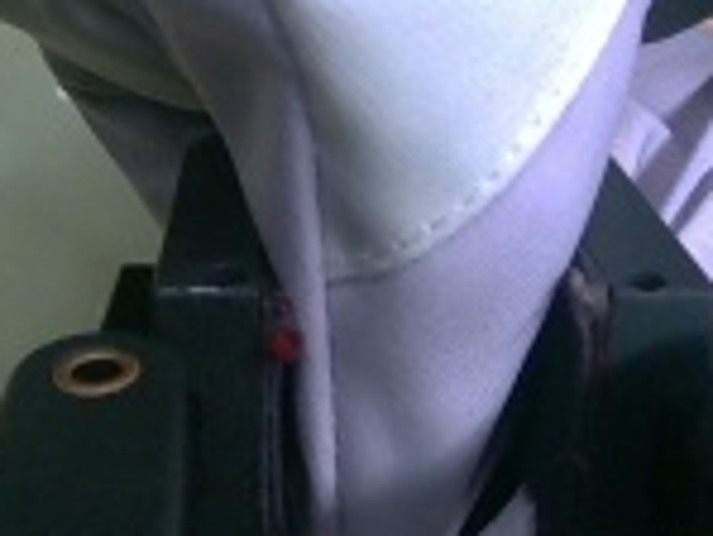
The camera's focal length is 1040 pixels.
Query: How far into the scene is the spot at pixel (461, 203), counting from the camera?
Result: About 7.3 centimetres
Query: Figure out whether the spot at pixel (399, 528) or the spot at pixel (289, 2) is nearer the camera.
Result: The spot at pixel (289, 2)
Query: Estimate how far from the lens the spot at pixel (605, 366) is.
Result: About 7.8 centimetres
